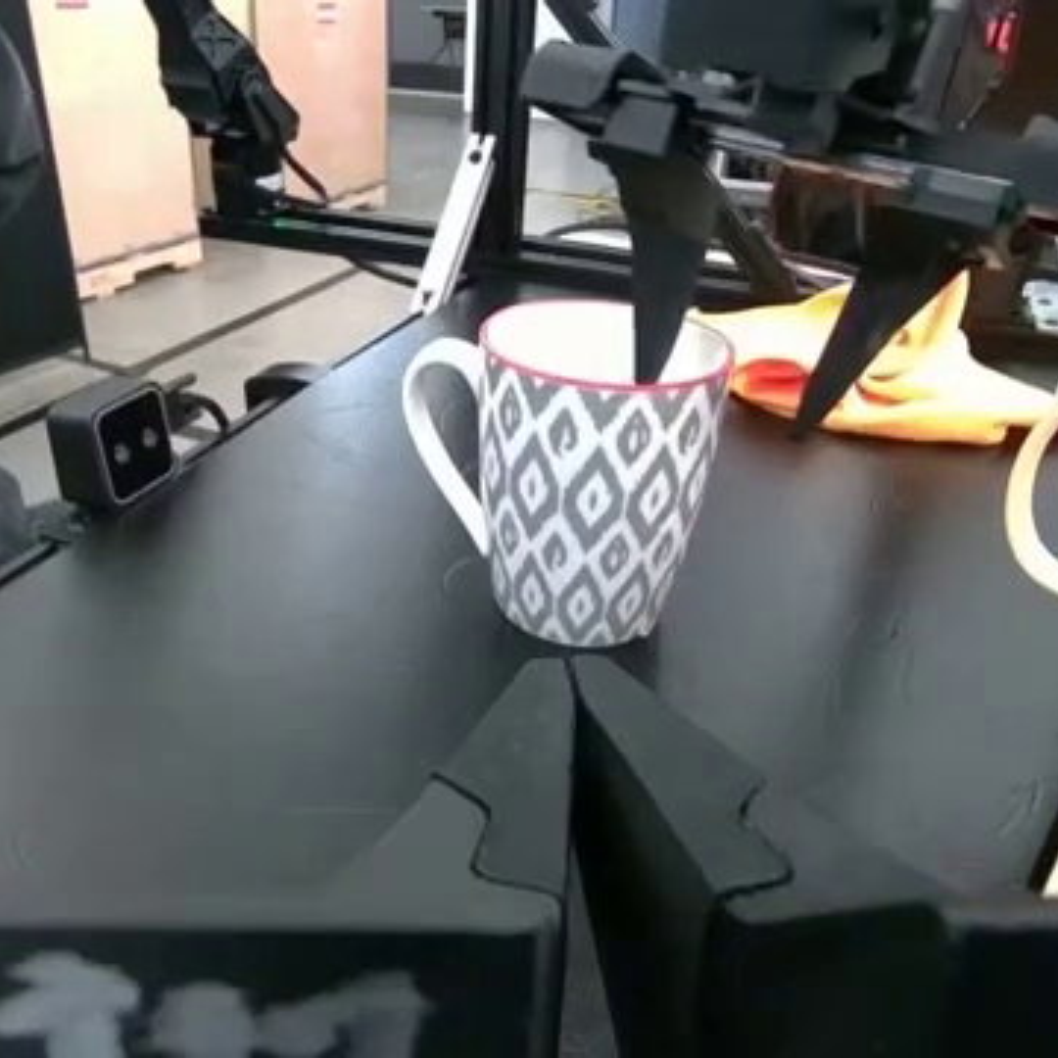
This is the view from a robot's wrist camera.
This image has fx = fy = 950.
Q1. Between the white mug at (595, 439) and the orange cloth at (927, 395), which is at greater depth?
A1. orange cloth

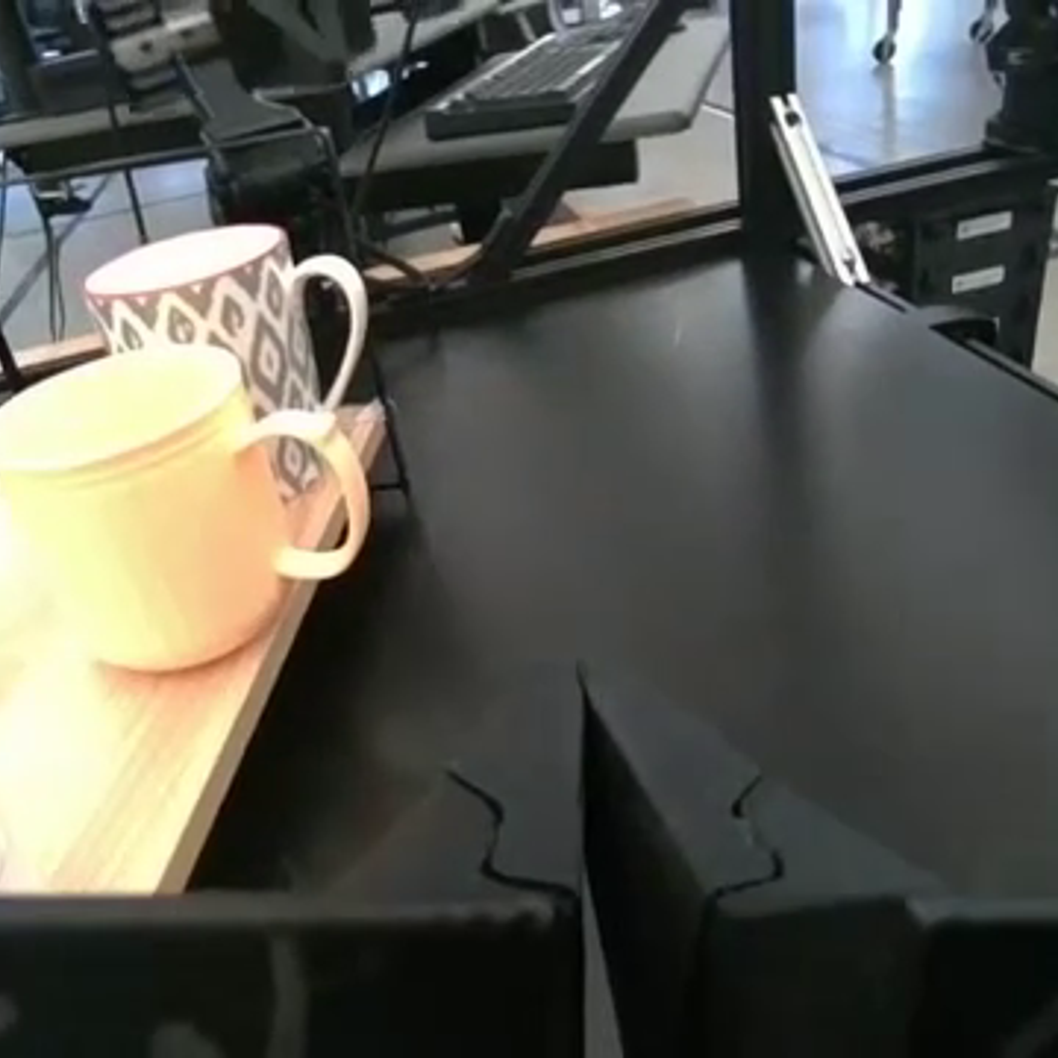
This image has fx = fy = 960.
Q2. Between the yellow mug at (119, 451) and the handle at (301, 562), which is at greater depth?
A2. handle

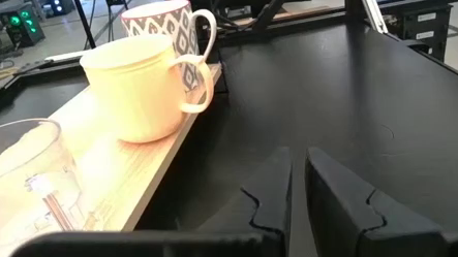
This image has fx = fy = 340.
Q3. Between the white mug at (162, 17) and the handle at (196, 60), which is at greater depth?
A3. white mug

